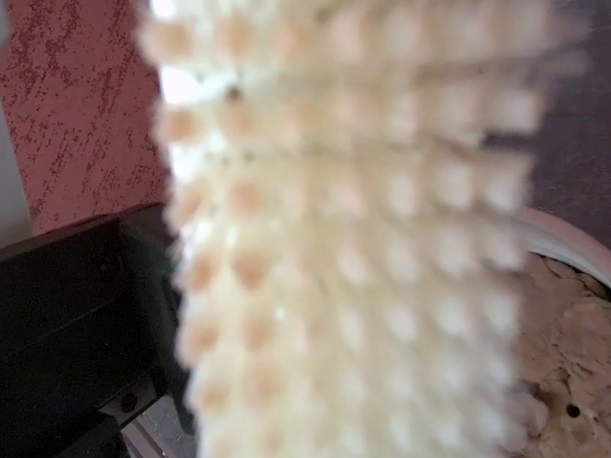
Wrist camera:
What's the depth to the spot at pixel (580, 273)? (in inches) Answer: Approximately 10 inches
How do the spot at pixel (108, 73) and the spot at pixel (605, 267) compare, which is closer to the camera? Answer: The spot at pixel (605, 267)
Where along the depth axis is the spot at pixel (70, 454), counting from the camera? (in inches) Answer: Approximately 5 inches
